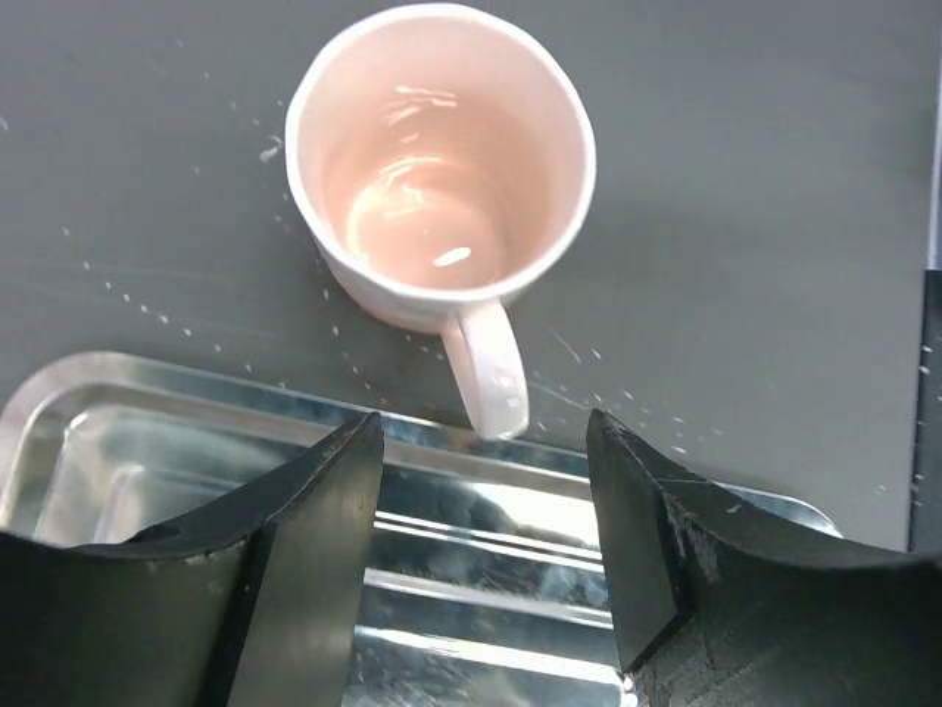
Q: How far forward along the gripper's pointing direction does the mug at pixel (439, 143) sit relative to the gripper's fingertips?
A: 12.5 centimeters
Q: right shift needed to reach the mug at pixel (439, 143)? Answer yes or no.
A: No
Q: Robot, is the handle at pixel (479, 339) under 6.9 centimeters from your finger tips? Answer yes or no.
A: Yes
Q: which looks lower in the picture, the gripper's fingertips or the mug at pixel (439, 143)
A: The gripper's fingertips
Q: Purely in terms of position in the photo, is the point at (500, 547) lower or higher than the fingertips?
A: Lower
